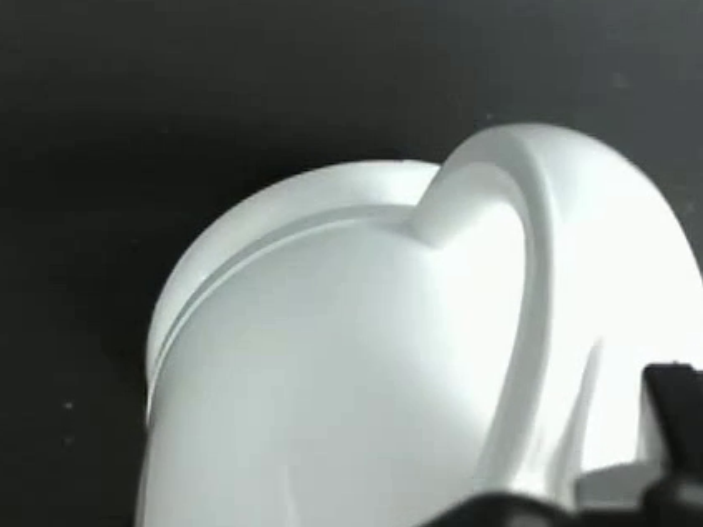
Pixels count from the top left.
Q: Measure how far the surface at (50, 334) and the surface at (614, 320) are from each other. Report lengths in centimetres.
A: I'd say 21.3 centimeters.
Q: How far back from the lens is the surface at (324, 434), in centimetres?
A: The camera is 24.4 centimeters from the surface at (324, 434).
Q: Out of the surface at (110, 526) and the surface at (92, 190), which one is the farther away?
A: My answer is the surface at (110, 526).
